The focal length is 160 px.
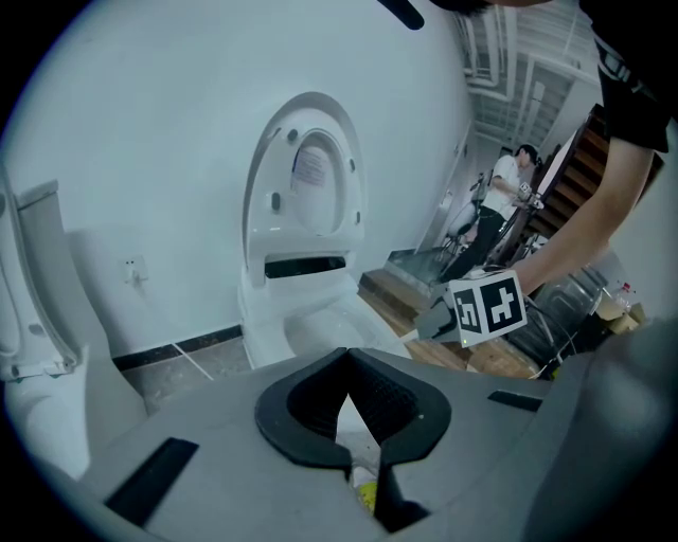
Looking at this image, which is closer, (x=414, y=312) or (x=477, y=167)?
(x=414, y=312)

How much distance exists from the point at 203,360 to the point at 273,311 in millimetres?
535

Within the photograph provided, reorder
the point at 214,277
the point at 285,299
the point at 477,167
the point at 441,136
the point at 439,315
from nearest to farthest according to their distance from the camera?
the point at 439,315 → the point at 285,299 → the point at 214,277 → the point at 441,136 → the point at 477,167

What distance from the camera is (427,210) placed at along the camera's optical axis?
1.665 metres

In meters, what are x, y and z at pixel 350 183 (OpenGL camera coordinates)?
(0.025, 0.288, -0.501)

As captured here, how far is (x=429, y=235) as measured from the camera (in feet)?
7.454

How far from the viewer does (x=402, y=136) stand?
2.498ft

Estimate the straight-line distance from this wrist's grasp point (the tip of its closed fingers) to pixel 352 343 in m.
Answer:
0.518

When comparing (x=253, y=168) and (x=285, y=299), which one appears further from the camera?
(x=285, y=299)

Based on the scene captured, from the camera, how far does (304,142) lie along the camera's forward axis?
38.7 cm

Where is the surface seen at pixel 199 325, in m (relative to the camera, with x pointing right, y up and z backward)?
(-0.581, -0.229, -0.506)

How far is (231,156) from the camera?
34.2 cm

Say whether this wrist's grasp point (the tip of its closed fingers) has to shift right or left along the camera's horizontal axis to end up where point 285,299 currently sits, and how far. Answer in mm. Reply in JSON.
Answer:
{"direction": "left", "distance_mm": 165}

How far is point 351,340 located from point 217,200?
2.132 ft

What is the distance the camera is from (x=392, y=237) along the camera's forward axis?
1.370 metres

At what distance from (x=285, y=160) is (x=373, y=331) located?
570 millimetres

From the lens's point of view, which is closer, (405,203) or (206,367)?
(206,367)

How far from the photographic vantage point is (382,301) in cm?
122.9

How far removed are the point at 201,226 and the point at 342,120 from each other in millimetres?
570

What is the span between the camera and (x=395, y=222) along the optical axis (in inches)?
50.09

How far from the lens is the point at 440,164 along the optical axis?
1.321m

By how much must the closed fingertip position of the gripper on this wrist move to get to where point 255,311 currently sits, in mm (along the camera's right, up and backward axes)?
(-221, -51, -250)

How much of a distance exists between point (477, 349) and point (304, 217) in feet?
4.717

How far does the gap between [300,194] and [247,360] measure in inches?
28.34

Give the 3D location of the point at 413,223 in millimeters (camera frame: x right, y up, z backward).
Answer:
(745, 479, -1576)

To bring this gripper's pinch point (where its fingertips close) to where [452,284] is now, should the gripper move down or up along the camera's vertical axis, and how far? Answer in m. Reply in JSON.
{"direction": "up", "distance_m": 0.033}

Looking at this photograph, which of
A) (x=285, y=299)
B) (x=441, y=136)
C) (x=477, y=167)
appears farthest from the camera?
(x=477, y=167)
